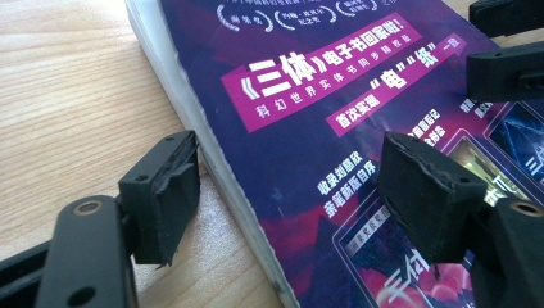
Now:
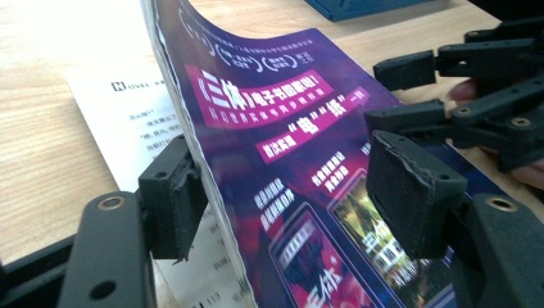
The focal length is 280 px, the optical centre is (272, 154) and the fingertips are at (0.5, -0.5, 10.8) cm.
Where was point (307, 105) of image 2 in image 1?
[391, 55]
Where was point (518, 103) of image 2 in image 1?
out of view
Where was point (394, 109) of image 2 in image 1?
[513, 49]
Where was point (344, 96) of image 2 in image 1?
[435, 44]
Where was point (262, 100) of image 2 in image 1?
[336, 58]
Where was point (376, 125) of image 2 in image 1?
[486, 70]
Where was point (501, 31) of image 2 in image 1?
out of view
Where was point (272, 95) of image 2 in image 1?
[349, 48]
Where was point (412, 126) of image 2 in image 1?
[538, 70]
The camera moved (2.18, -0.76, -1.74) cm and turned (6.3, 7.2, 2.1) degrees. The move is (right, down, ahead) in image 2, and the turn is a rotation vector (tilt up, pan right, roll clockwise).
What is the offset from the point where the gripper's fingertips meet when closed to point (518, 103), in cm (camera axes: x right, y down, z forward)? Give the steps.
In image 1: out of view, so can't triangulate
Depth by eye: about 12.8 cm
Right of the camera: about 11.4 cm
Down from the camera: about -2.4 cm
From the fingertips = (right, down, depth) - fingertips = (11.4, -2.4, 12.8) - (0.5, -0.5, 10.8) = (10.9, -1.9, 2.0) cm
Between the fingers? no
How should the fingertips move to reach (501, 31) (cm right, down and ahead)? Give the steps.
In image 1: out of view, so can't triangulate
Depth by eye: about 17.9 cm
Right of the camera: about 14.8 cm
Down from the camera: about -7.9 cm
From the fingertips = (right, down, depth) - fingertips = (14.8, -7.9, 17.9) - (0.5, -0.5, 10.8) = (14.3, -7.4, 7.1) cm
Between the fingers? no
